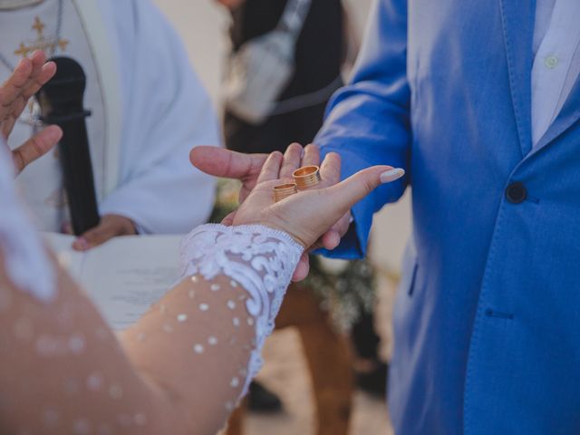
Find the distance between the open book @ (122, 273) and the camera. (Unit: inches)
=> approximately 42.5 inches
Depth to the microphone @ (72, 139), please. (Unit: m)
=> approximately 1.098 metres
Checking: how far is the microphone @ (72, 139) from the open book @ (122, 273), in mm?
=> approximately 154 millimetres
